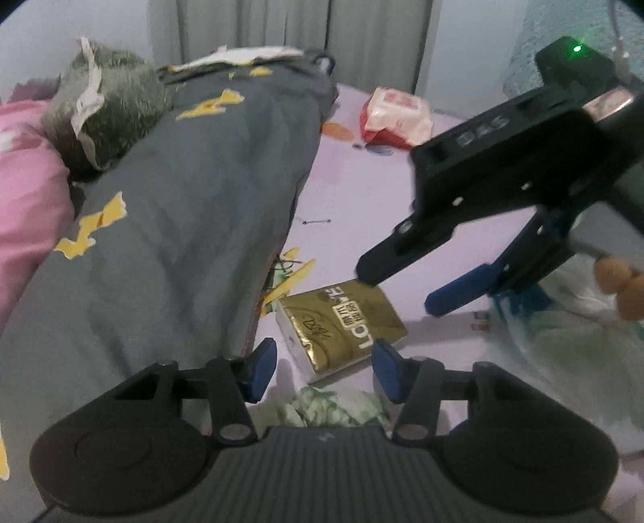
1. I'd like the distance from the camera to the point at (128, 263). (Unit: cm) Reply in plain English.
Close to 15.8 cm.
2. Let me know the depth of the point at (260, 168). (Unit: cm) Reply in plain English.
Close to 26.8 cm.
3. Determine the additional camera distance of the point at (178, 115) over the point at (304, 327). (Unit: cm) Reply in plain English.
11.2 cm farther.
